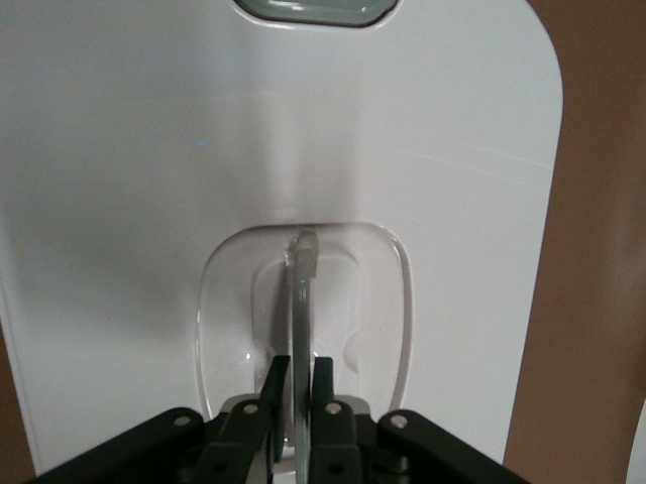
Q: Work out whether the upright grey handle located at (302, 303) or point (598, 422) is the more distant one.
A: point (598, 422)
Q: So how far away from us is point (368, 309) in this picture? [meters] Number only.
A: 0.180
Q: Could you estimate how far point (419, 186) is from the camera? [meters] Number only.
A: 0.165
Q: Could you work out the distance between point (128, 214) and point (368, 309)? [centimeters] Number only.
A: 10.7
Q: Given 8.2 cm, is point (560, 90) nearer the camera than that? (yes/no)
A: no
